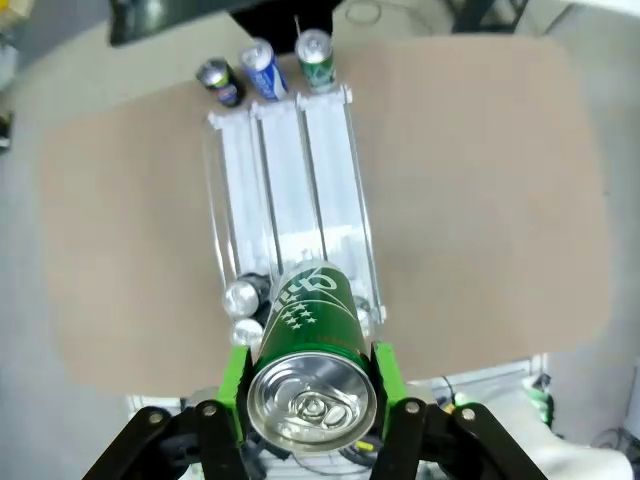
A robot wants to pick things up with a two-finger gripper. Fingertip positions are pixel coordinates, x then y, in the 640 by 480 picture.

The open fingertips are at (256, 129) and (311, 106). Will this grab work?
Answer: No

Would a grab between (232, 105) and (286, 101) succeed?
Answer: No

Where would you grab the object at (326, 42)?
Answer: [[289, 65], [341, 62]]

